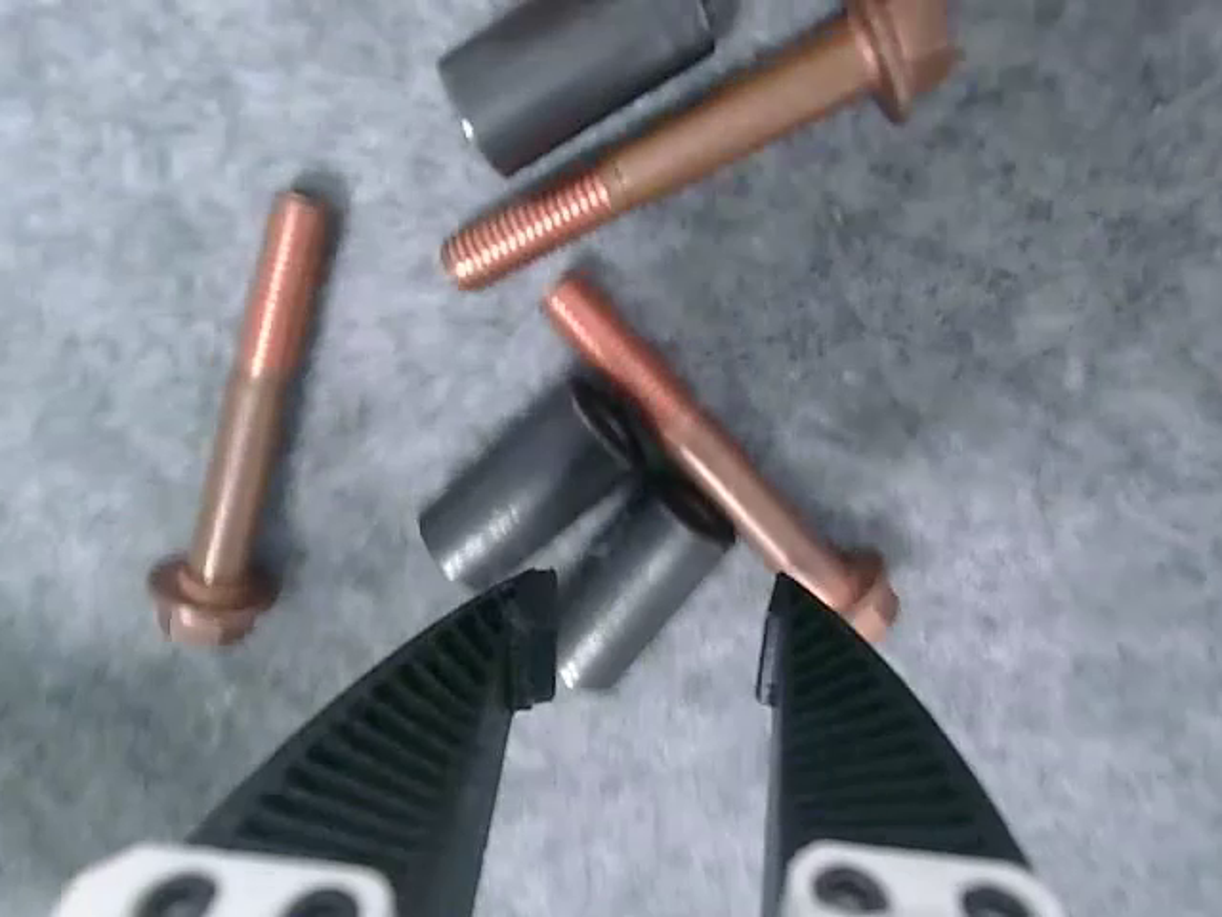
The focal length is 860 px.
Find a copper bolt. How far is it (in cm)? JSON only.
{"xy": [715, 461], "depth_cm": 13.3}
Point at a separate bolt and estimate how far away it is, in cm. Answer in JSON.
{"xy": [245, 421], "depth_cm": 13.6}
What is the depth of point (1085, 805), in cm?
16.3
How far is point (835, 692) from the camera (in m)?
0.10
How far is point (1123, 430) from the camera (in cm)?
13.9
